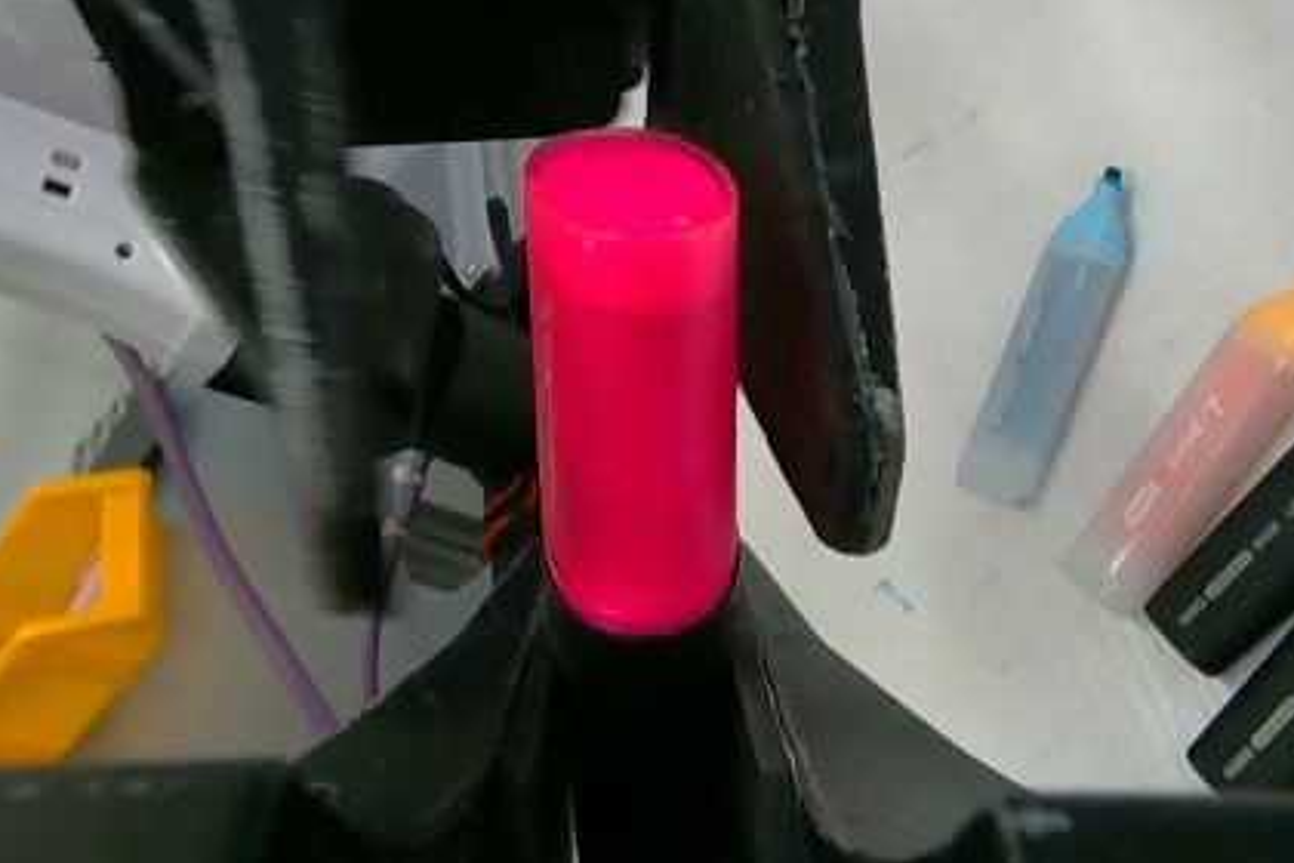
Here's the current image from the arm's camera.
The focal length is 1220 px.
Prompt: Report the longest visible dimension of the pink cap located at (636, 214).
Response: 3.9 cm

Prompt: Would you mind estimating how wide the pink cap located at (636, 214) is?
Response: 1.4 cm

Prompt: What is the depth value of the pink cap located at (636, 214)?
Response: 8.1 cm

